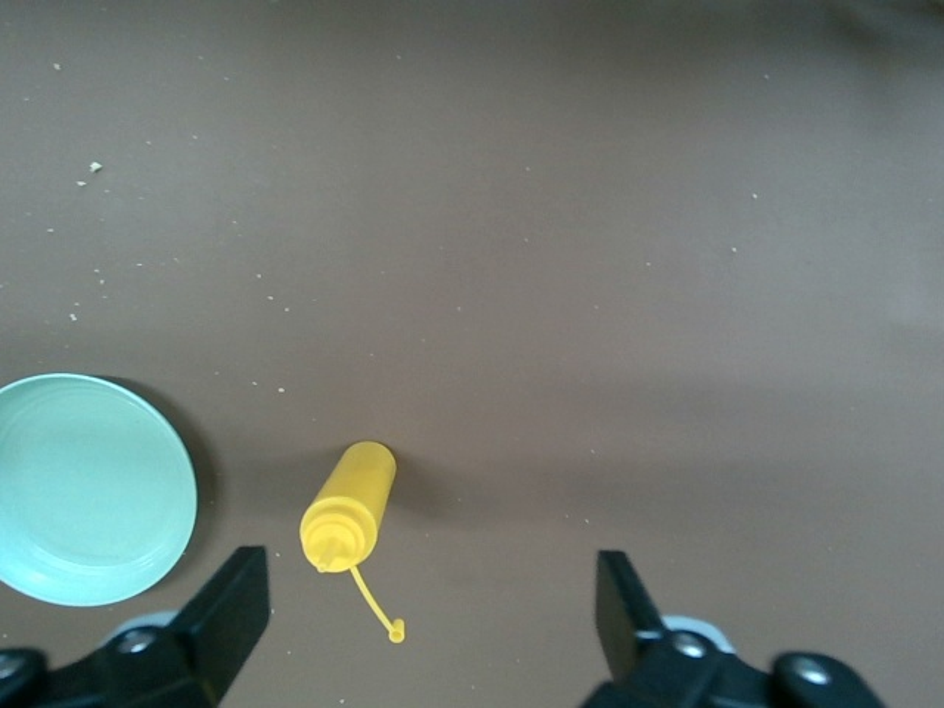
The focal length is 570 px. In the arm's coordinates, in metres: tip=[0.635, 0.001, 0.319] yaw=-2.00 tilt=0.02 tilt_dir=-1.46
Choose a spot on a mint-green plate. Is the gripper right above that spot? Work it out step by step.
Mint-green plate: pixel (96, 472)
Going straight down, the gripper lands at: (453, 387)
Gap right in the image ≈ -0.304 m
Gap up in the image ≈ -0.069 m
Image right, in the arm's axes = (cos(yaw), sin(yaw)) = (cos(-2.00), sin(-2.00)) = (-0.416, -0.909)
Image up, in the arm's axes = (-sin(yaw), cos(yaw)) = (0.909, -0.416)
Move = gap right * image right + gap up * image up = -0.304 * (-0.416, -0.909) + (-0.069) * (0.909, -0.416) = (0.064, 0.305) m
Target = tip + move = (0.635, 0.001) + (0.064, 0.305) = (0.699, 0.306) m
Length of the move = sqrt(0.064^2 + 0.305^2) = 0.312 m
Lined up (within 0.02 m)? 0.312 >= 0.02, so no
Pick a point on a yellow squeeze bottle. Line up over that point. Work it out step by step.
Yellow squeeze bottle: pixel (339, 530)
Going straight down, the gripper lands at: (453, 387)
Gap right in the image ≈ -0.068 m
Gap up in the image ≈ -0.063 m
Image right, in the arm's axes = (cos(yaw), sin(yaw)) = (cos(-2.00), sin(-2.00)) = (-0.416, -0.909)
Image up, in the arm's axes = (-sin(yaw), cos(yaw)) = (0.909, -0.416)
Move = gap right * image right + gap up * image up = -0.068 * (-0.416, -0.909) + (-0.063) * (0.909, -0.416) = (-0.029, 0.088) m
Target = tip + move = (0.635, 0.001) + (-0.029, 0.088) = (0.606, 0.089) m
Length of the move = sqrt((-0.029)^2 + 0.088^2) = 0.093 m
Lined up to begin with (within 0.02 m)? 0.093 >= 0.02, so no
